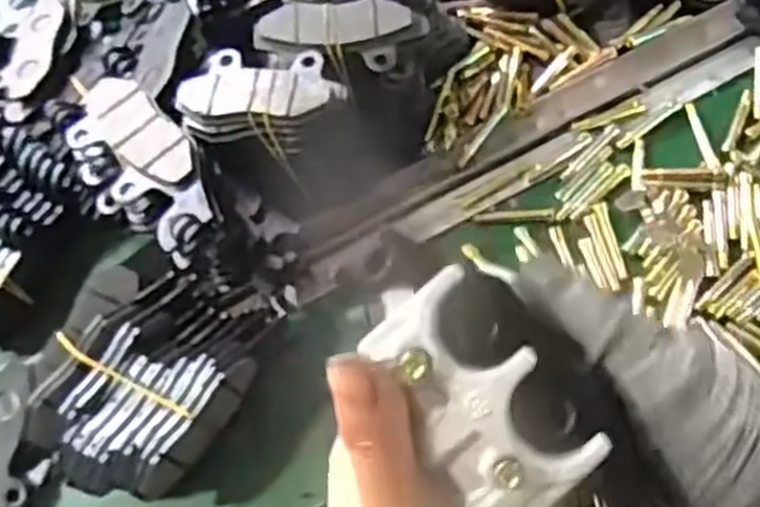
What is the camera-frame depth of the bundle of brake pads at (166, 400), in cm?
38.6
